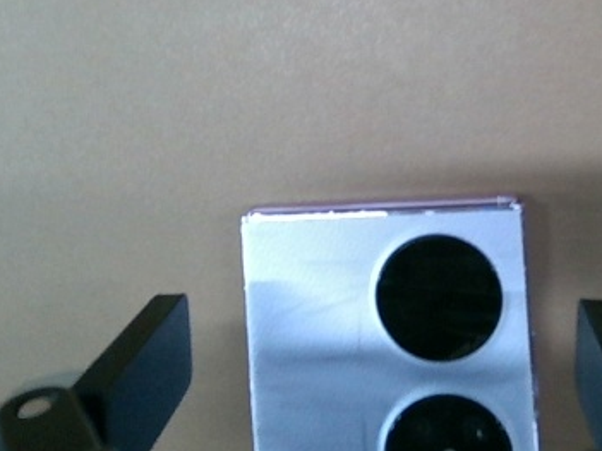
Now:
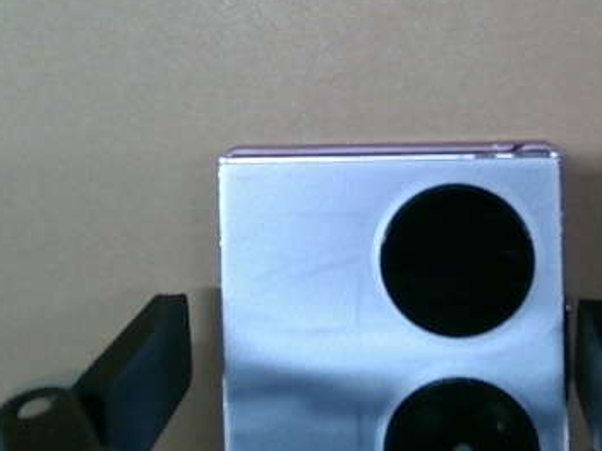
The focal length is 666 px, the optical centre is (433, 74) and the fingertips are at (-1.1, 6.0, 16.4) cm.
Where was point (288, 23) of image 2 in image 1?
[295, 98]
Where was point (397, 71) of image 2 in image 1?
[387, 134]
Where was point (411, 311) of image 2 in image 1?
[403, 340]
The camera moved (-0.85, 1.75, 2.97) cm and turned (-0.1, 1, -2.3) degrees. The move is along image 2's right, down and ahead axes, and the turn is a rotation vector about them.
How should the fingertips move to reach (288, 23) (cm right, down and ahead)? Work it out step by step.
Same point in image 1: (295, 98)
Lens distortion: small
Without the rotation = (295, 98) rotated by (0.1, -1, 2.3) degrees = (282, 91)
Shift in y = 91 − 23 = 68 px
Pixels from centre = 91 − 74 = 17 px
Depth = (focal length × move down − pixels from centre × move ahead) / shift = (666 × 1.75 − 17 × 2.97) / 68 = (1165.5 − 50.49) / 68 = 1115.01 / 68 = 16.4 cm
Right of the camera = (x − centre x) × depth / focal length = (288 − 433) × 16.4 / 666 = -3.6 cm
Down from the camera = (y − centre y) × depth / focal length = (23 − 74) × 16.4 / 666 = -1.3 cm
From the fingertips = (right, down, depth) − fingertips = (-3.6, -1.3, 16.4) − (-1.1, 6.0, 16.4) = (-2.5, -7.3, 0.0) cm
Between the fingers? no
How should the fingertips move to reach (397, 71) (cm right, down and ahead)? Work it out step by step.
Same point in image 1: (387, 134)
Lens distortion: small
Without the rotation = (387, 134) rotated by (0.1, -1, 2.3) degrees = (373, 131)
Shift in y = 131 − 71 = 60 px
Pixels from centre = 131 − 74 = 57 px
Depth = (focal length × move down − pixels from centre × move ahead) / shift = (666 × 1.75 − 57 × 2.97) / 60 = (1165.5 − 169.29) / 60 = 996.21 / 60 = 16.6 cm
Right of the camera = (x − centre x) × depth / focal length = (397 − 433) × 16.6 / 666 = -0.9 cm
Down from the camera = (y − centre y) × depth / focal length = (71 − 74) × 16.6 / 666 = -0.1 cm
From the fingertips = (right, down, depth) − fingertips = (-0.9, -0.1, 16.6) − (-1.1, 6.0, 16.4) = (0.2, -6.1, 0.2) cm
Between the fingers? no
